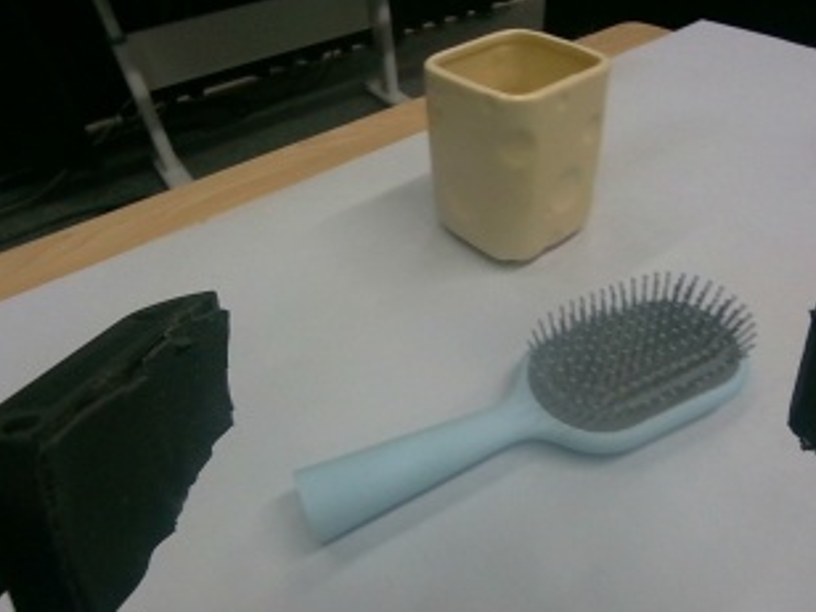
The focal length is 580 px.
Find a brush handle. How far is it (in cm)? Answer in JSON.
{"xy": [356, 486], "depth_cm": 22.9}
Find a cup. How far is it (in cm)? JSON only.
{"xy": [544, 102], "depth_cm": 28.5}
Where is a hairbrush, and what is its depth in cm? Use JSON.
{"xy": [631, 366], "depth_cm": 26.1}
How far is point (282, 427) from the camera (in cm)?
27.9
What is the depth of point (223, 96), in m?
2.051
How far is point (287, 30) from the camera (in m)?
1.691
